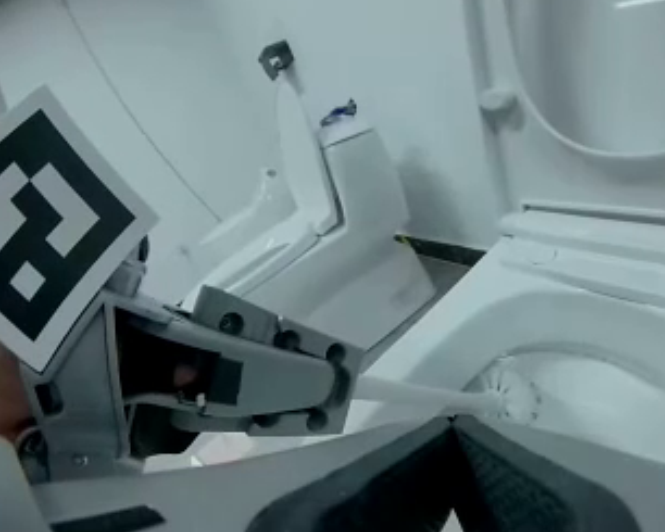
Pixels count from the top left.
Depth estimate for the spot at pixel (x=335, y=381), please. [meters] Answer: 0.194
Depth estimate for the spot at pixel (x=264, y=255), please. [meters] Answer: 1.096
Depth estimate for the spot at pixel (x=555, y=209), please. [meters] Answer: 0.316
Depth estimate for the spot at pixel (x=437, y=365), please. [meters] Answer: 0.317
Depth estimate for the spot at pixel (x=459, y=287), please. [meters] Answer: 0.373
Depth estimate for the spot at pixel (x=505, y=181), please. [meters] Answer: 0.370
